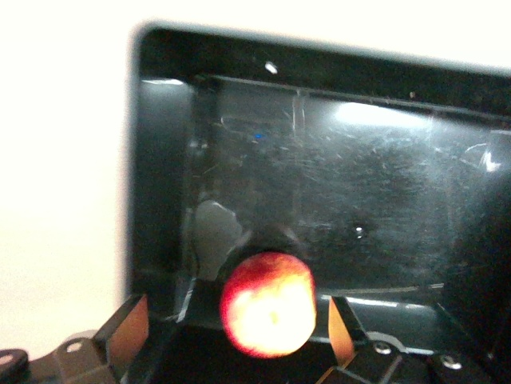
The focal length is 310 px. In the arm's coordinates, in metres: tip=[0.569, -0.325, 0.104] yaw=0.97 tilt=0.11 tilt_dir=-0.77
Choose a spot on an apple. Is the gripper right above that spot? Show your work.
Apple: at (268, 298)
Spot straight below the gripper: (248, 242)
Offset right in the image ≈ 0.016 m
Offset up in the image ≈ -0.016 m
Image right, in the arm's axes = (cos(yaw), sin(yaw)) = (cos(0.97), sin(0.97)) = (0.565, 0.825)
Image up, in the arm's axes = (-sin(yaw), cos(yaw)) = (-0.825, 0.565)
Move = offset right × image right + offset up × image up = 0.016 × (0.565, 0.825) + (-0.016) × (-0.825, 0.565) = (0.022, 0.004) m
Goal = tip + move = (0.569, -0.325) + (0.022, 0.004) = (0.591, -0.321) m
Length of the move = √(0.022² + 0.004²) = 0.022 m
Lined up (within 0.02 m)? 0.022 ≥ 0.02, so no
